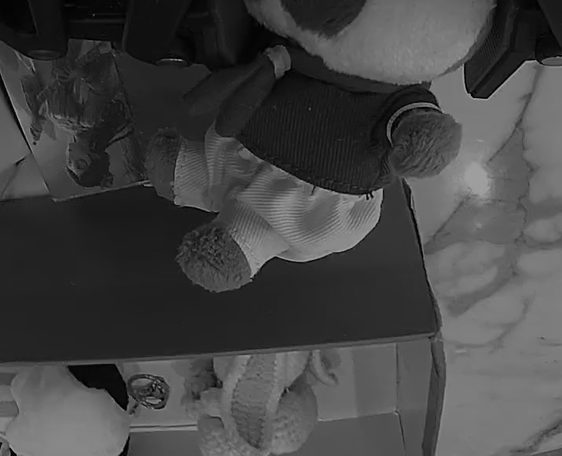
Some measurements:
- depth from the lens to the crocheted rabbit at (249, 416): 286 millimeters
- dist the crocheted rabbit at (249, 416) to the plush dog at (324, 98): 213 millimeters
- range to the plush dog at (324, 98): 111 millimeters
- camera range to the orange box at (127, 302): 211 millimeters
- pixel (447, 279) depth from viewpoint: 315 millimeters
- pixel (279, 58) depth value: 108 millimeters
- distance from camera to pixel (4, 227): 266 millimeters
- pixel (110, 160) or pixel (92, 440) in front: pixel (110, 160)
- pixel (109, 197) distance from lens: 271 millimeters
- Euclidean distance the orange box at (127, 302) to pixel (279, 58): 131 millimeters
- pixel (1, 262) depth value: 244 millimeters
